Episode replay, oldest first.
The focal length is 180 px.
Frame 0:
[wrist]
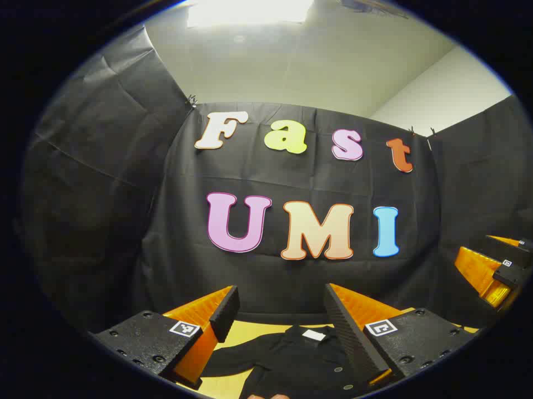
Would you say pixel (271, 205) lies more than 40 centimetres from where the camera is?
Yes.
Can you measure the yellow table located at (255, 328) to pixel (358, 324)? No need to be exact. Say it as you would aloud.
Sixty-two centimetres.
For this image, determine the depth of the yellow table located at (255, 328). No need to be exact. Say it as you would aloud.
Forty-eight centimetres.
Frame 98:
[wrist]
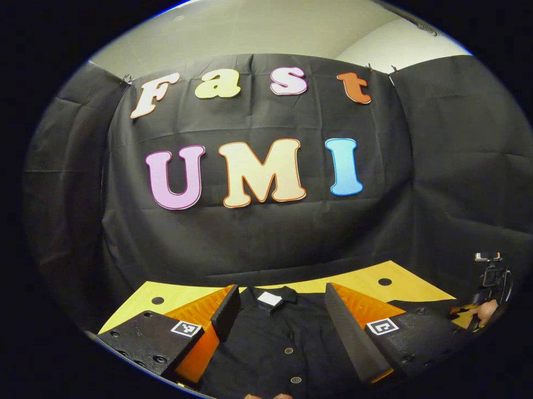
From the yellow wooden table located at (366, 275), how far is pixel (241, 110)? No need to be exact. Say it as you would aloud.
Eighty-nine centimetres.
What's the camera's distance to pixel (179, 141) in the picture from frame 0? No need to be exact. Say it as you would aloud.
Eighty-four centimetres.
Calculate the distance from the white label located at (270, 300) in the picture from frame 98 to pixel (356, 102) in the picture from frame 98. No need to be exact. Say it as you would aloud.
One hundred seven centimetres.
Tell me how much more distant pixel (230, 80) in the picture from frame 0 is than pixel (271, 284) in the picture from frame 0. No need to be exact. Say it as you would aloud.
One hundred sixteen centimetres.
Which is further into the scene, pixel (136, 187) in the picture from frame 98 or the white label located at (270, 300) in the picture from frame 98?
Pixel (136, 187) in the picture from frame 98.
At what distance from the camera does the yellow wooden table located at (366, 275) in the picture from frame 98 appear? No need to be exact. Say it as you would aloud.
Forty-eight centimetres.
